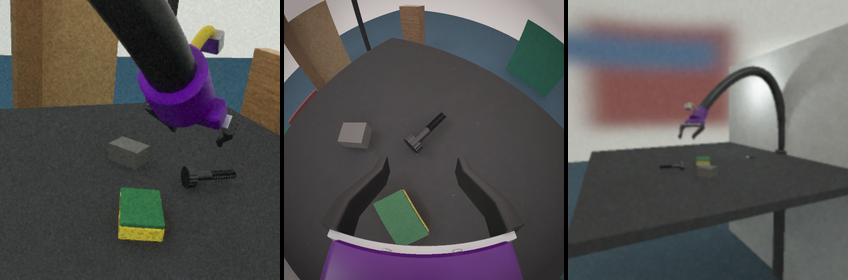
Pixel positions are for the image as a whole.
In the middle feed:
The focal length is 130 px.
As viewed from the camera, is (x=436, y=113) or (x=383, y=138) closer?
(x=383, y=138)

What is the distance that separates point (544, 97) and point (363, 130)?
7.750ft

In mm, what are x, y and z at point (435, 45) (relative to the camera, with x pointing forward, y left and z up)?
(1730, -193, 1555)

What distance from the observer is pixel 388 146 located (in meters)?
0.268

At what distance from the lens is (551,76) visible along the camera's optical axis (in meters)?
1.003

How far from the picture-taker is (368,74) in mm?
366

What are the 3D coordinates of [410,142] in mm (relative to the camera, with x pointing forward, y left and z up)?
(230, 24, -4)

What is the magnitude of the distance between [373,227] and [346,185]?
0.107 m

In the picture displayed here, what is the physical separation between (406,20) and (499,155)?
1754mm

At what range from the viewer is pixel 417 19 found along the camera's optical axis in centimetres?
101.8

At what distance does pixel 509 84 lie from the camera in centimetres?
34.6

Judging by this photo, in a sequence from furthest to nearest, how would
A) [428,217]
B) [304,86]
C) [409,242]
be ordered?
1. [304,86]
2. [428,217]
3. [409,242]

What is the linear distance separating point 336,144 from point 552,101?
2632 mm

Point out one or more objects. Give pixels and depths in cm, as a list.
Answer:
- block [355, 135]: 24.3 cm
- sponge [401, 218]: 18.8 cm
- bolt [423, 134]: 24.8 cm

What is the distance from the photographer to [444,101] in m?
0.311

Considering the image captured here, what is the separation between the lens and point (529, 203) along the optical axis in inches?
8.09

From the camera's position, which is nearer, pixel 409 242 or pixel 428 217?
pixel 409 242

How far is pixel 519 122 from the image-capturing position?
0.288 meters
